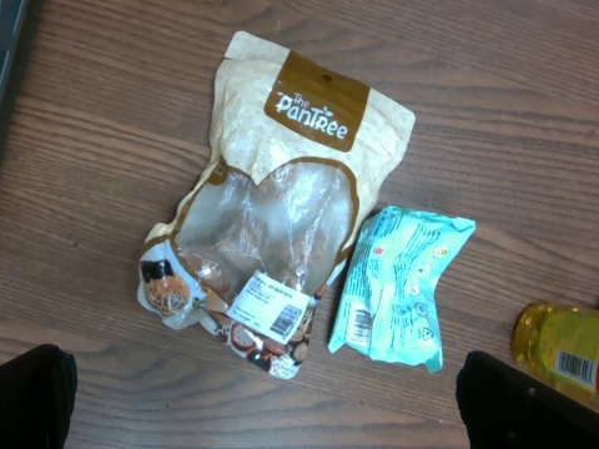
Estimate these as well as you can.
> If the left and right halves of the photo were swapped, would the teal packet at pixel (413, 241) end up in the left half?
Yes
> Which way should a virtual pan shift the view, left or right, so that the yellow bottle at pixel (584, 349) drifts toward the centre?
Right
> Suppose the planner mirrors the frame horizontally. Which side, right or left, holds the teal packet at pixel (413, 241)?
Left
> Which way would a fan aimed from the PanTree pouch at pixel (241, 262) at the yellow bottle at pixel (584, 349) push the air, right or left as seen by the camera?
Right
